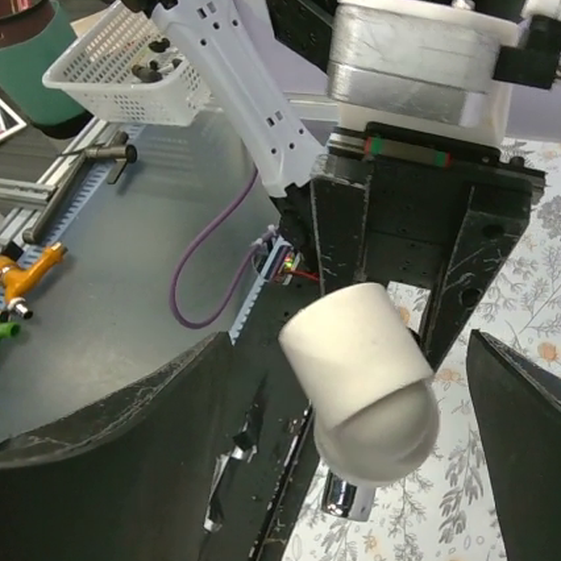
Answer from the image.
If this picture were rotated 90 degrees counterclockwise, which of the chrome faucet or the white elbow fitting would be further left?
the white elbow fitting
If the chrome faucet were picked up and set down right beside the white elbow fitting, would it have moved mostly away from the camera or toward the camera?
toward the camera
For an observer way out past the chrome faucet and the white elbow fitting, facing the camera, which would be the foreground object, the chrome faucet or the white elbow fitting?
the chrome faucet
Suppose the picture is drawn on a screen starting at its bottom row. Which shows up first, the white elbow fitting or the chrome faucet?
the chrome faucet
